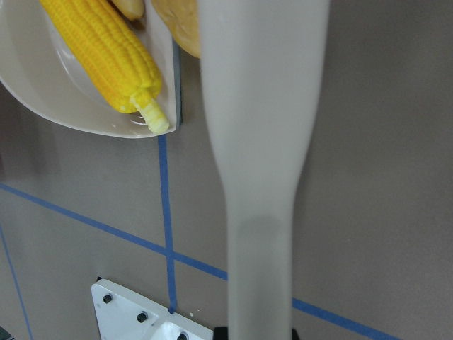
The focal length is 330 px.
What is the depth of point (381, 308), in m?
0.242
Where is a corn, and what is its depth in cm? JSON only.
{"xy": [115, 59], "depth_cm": 23.6}
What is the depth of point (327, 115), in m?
0.219
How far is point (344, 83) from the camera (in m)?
0.207
